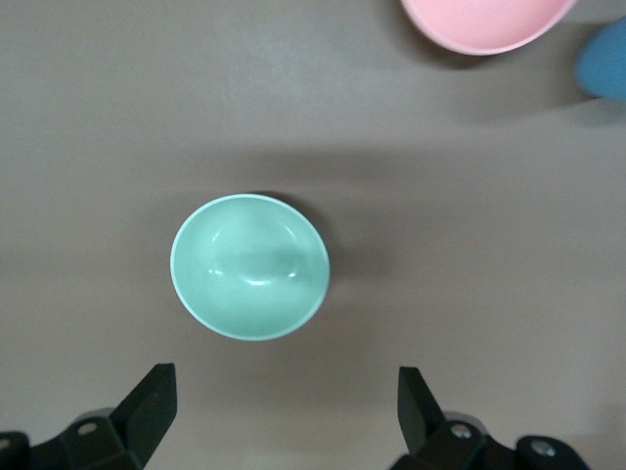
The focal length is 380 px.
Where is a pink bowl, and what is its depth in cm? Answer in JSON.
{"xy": [468, 26], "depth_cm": 29.0}
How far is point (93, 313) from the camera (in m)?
0.395
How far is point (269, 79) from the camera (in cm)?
32.3
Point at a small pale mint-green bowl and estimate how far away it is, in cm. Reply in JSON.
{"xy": [250, 264], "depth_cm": 36.8}
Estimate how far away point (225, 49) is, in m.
0.316
